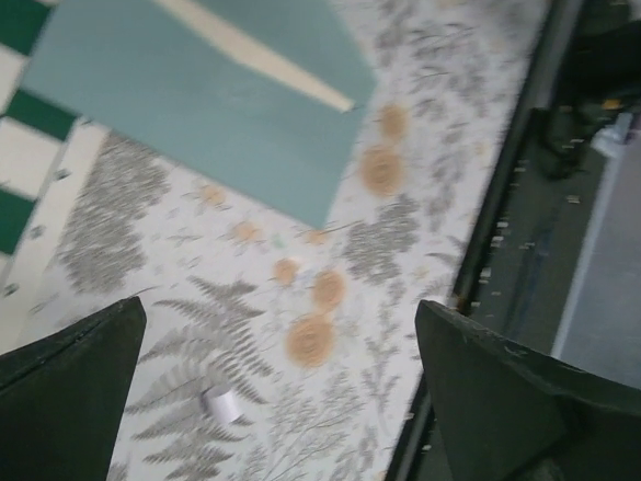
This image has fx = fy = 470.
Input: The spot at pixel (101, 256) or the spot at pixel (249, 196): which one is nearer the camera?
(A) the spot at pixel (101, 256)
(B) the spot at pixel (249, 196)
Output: (A) the spot at pixel (101, 256)
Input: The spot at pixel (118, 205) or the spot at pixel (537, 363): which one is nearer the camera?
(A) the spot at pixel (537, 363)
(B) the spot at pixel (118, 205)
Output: (A) the spot at pixel (537, 363)
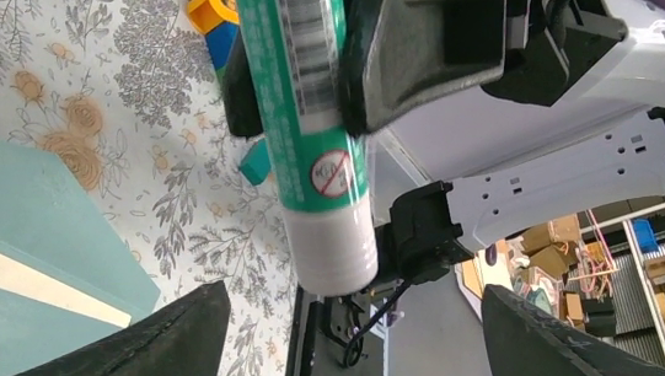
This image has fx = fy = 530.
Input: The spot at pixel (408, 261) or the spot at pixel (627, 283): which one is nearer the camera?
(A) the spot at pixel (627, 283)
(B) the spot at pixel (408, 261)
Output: (B) the spot at pixel (408, 261)
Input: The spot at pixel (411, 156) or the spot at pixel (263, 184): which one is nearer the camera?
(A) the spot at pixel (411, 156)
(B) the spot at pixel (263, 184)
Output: (B) the spot at pixel (263, 184)
